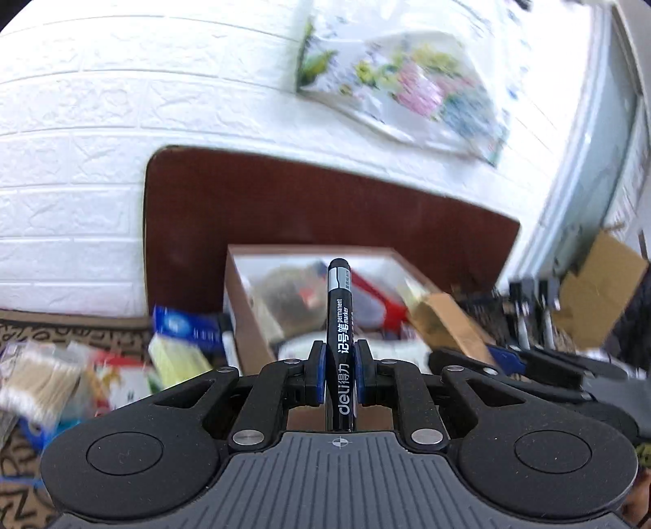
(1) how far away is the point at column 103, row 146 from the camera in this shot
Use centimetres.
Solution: approximately 27.5 cm
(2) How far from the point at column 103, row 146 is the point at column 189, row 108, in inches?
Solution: approximately 4.9 in
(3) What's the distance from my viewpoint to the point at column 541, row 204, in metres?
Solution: approximately 0.816 m
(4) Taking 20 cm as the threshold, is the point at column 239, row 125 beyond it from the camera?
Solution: yep
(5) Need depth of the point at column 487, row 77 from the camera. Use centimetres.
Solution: approximately 38.2 cm
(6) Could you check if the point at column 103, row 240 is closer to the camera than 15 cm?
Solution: nope
